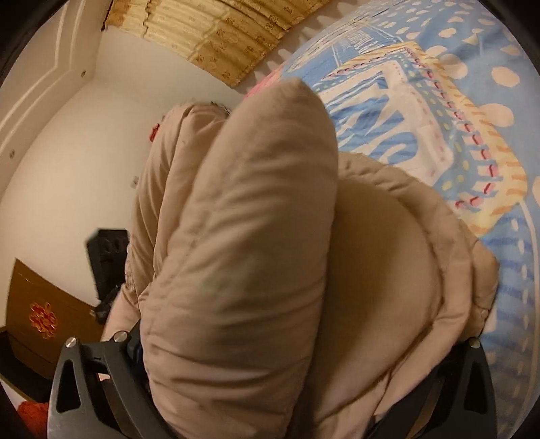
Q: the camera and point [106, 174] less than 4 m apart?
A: Yes
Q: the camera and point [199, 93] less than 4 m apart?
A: Yes
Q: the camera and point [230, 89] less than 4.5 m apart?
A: Yes
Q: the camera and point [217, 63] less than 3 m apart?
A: Yes
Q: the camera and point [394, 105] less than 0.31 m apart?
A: Yes
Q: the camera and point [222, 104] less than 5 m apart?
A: Yes
